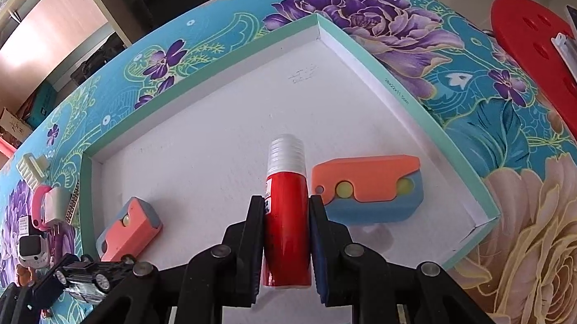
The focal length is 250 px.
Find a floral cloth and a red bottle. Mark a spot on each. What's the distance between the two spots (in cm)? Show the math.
Floral cloth: at (387, 19), depth ~ 24.0 cm
Red bottle: at (287, 235), depth ~ 9.7 cm
Offset in the image plane ~ 20.5 cm
Depth offset = 24.0 - 9.7 = 14.3 cm
Total distance = sqrt(offset in the image plane**2 + depth offset**2) = sqrt(20.5**2 + 14.3**2) = 25.0 cm
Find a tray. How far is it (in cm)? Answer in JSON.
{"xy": [408, 98], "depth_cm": 16.1}
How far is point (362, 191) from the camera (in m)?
0.143
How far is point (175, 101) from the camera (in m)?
0.230
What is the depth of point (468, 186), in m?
0.129
